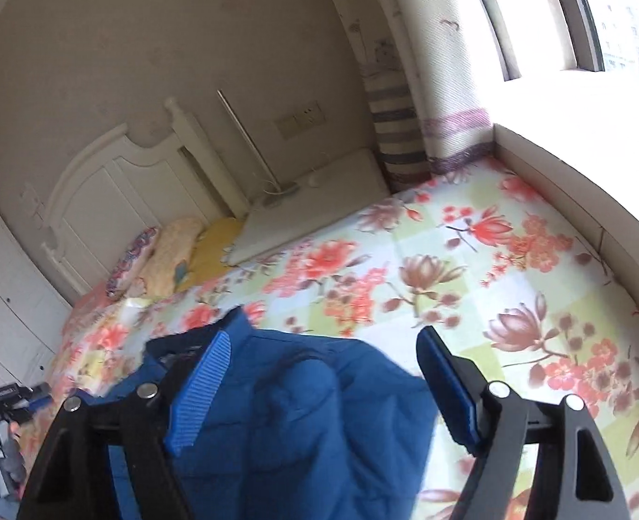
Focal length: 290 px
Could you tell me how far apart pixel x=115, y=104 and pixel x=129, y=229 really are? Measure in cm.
That's roughly 62.5 centimeters.

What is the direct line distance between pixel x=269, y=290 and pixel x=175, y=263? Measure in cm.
Roughly 73.4 centimeters.

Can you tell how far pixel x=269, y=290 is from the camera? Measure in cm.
40.4 centimeters, roughly.

